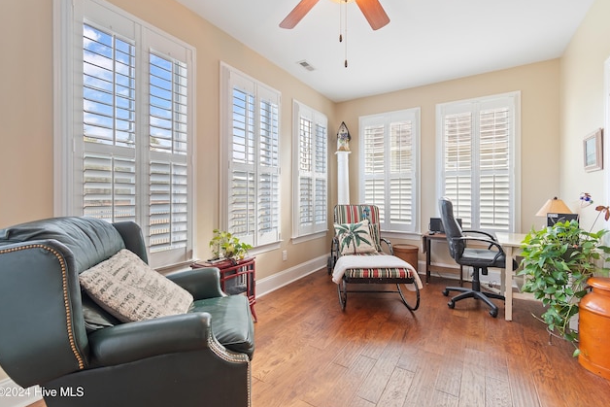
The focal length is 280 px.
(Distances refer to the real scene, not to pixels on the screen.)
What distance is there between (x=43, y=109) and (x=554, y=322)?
12.0 ft

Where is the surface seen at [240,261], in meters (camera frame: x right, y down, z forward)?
(-0.58, 0.52, 2.51)

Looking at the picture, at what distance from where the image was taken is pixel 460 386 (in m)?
1.67

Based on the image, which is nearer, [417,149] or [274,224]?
[274,224]

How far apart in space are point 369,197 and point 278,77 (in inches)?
88.2

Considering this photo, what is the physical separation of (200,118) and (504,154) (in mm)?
3630

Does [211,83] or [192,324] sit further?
[211,83]

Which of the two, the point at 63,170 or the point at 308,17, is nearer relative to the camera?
the point at 63,170

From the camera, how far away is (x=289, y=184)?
12.1 feet

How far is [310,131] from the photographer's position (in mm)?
4097

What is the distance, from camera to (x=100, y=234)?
1.52m

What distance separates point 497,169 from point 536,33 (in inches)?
59.3

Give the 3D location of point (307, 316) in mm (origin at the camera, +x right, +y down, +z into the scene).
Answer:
(23, 1073, 2670)

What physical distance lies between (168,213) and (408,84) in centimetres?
359

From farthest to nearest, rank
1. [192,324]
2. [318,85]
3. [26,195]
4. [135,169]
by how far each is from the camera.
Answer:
[318,85]
[135,169]
[26,195]
[192,324]

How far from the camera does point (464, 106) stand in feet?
12.3

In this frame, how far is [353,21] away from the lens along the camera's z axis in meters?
2.55

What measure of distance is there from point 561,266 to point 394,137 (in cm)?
274

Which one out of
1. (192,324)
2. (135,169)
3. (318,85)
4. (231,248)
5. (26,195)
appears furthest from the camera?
(318,85)

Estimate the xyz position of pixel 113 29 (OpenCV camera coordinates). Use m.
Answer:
(-1.30, -1.18, 1.91)

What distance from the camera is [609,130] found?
6.71 feet

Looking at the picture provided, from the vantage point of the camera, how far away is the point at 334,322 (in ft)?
8.30

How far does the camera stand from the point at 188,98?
240cm
